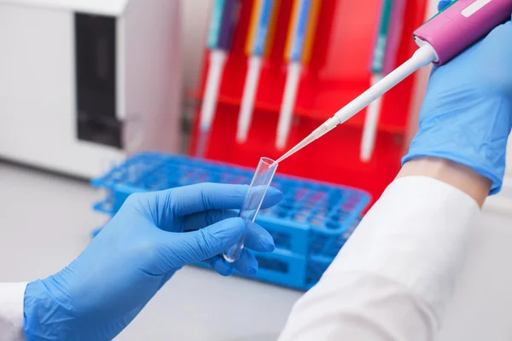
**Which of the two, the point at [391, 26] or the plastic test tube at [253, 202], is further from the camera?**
It would be the point at [391, 26].

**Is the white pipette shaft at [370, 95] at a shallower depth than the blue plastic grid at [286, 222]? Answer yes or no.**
yes

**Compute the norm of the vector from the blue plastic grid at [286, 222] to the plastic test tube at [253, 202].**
roughly 10.9 centimetres

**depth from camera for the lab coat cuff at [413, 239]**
About 50.5 centimetres from the camera.

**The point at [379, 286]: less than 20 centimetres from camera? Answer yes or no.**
no

